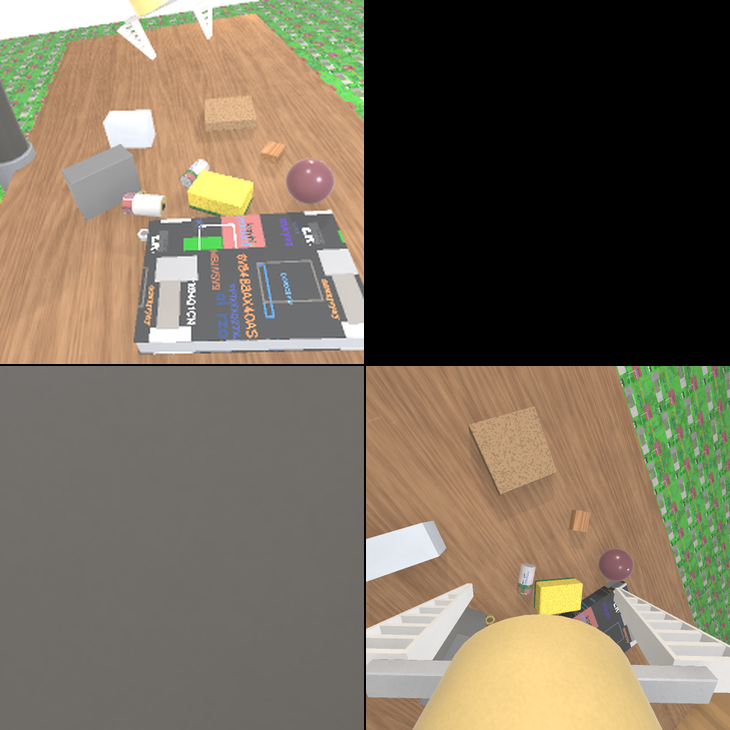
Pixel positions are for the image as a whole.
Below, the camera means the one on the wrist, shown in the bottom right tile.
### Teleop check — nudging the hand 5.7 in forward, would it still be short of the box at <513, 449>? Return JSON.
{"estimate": true}

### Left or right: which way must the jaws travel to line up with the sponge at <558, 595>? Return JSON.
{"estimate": "right"}

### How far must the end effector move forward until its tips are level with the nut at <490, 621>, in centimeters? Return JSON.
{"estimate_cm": 15.6}

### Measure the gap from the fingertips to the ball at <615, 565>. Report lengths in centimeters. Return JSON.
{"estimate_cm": 24.1}

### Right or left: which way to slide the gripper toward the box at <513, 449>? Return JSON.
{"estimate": "left"}

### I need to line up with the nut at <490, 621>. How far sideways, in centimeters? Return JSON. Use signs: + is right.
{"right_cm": -9.9}

